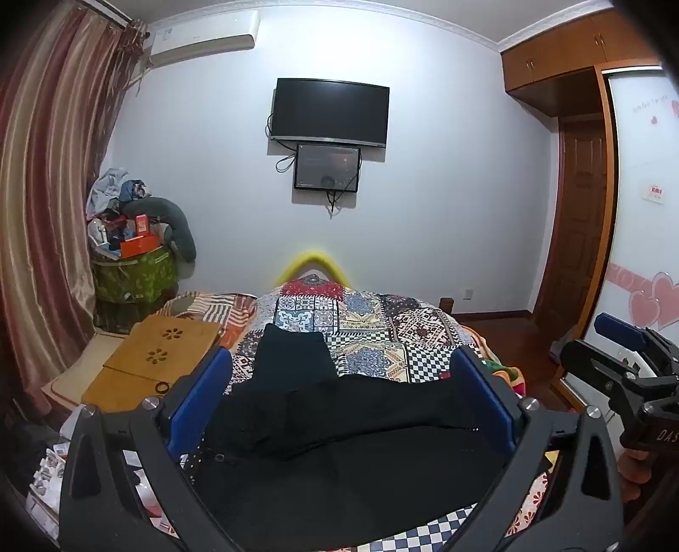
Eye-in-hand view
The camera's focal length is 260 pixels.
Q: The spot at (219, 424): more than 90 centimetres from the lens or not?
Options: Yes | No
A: No
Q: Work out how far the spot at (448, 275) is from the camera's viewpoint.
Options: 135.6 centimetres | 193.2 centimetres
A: 193.2 centimetres
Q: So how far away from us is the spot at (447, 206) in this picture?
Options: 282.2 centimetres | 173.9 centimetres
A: 173.9 centimetres
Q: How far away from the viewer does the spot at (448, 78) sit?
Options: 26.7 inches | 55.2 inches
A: 55.2 inches
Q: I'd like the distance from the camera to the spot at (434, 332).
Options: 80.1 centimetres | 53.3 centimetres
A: 80.1 centimetres
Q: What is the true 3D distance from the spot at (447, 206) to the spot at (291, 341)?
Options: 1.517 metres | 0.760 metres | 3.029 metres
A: 1.517 metres
